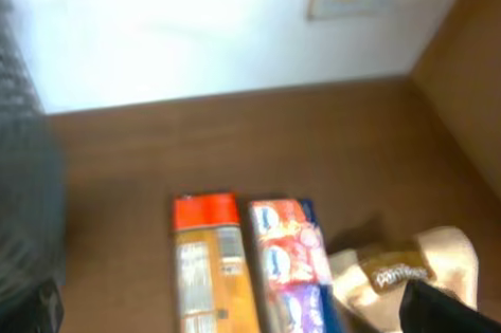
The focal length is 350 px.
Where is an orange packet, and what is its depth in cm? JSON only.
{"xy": [209, 277], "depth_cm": 38.8}
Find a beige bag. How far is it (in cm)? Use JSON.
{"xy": [405, 272], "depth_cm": 37.7}
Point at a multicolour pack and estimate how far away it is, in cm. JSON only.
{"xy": [288, 266], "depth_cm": 36.7}
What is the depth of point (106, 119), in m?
0.57
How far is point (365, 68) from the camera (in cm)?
63.1
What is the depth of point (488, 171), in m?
0.52
